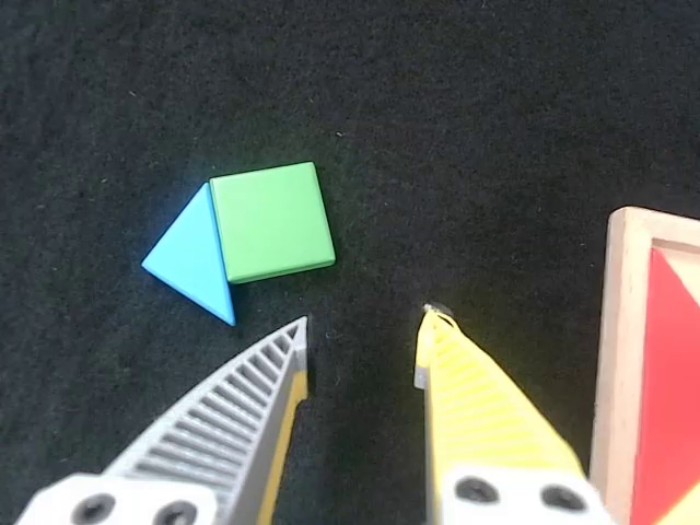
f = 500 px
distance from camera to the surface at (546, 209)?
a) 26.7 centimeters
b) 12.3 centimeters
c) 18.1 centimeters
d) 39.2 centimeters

c) 18.1 centimeters

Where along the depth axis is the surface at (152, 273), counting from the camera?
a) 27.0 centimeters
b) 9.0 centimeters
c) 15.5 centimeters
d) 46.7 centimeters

c) 15.5 centimeters

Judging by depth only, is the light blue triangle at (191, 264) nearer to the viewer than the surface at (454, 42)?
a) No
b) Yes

b) Yes

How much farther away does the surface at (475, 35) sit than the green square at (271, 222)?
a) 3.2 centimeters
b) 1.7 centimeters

a) 3.2 centimeters

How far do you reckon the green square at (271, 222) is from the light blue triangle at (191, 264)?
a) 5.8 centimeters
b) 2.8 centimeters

b) 2.8 centimeters

